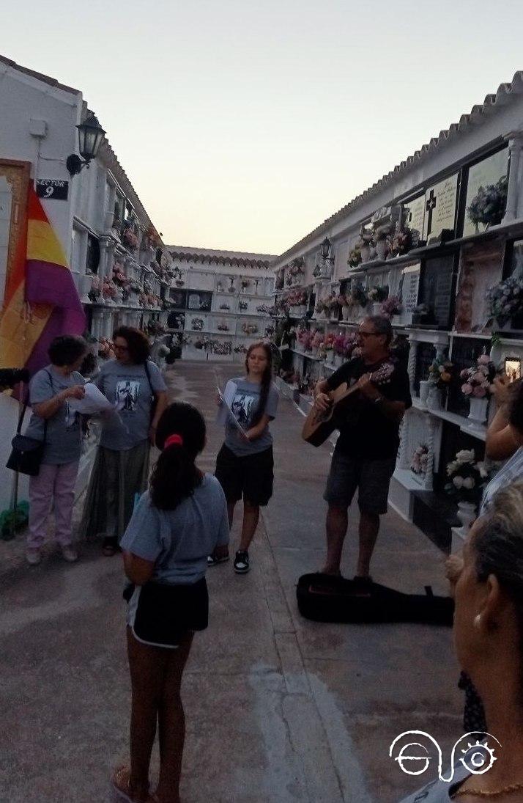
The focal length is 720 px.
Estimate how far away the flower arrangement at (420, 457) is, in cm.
718.0
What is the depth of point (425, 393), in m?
6.988
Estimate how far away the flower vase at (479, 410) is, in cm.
571.1
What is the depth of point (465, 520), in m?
5.270
